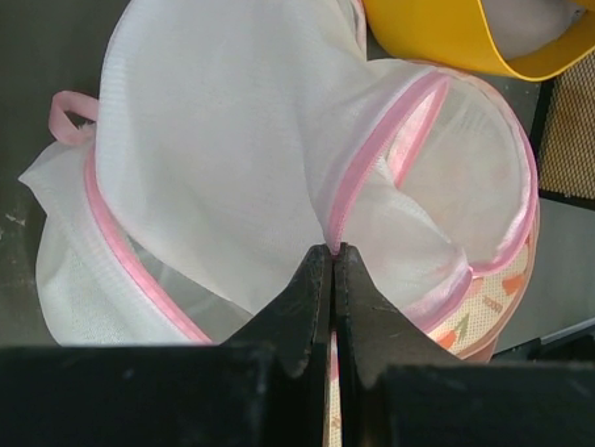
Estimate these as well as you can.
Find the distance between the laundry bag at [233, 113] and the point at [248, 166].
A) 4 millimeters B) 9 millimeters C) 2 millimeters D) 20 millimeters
D)

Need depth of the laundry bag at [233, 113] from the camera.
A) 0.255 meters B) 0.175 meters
B)

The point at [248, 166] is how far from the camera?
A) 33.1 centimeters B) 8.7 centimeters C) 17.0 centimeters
C)

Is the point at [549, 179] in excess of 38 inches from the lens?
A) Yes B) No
B)

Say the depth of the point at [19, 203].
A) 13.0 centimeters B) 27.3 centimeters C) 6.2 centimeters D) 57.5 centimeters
B)

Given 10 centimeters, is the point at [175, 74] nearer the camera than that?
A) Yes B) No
B)

